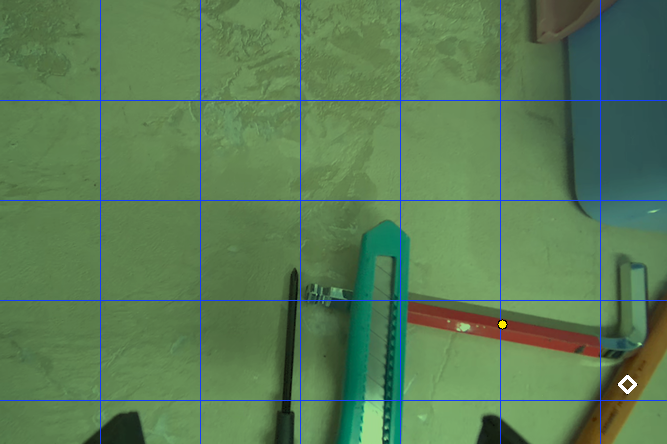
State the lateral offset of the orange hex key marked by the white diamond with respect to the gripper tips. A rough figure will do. Right: 165 mm.
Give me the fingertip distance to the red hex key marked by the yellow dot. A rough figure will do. 133 mm.
